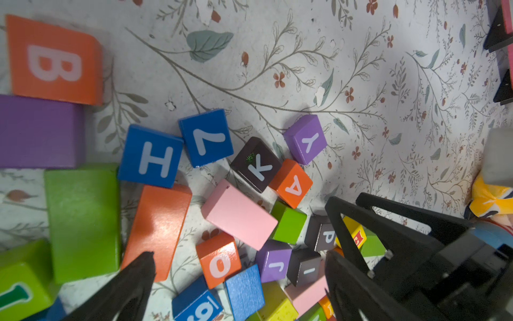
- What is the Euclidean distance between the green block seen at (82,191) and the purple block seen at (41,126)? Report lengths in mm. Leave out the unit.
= 33
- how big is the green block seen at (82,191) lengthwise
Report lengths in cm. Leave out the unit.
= 6.0
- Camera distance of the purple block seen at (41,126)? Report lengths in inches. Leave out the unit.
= 3.2
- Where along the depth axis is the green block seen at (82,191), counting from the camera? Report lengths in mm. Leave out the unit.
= 93
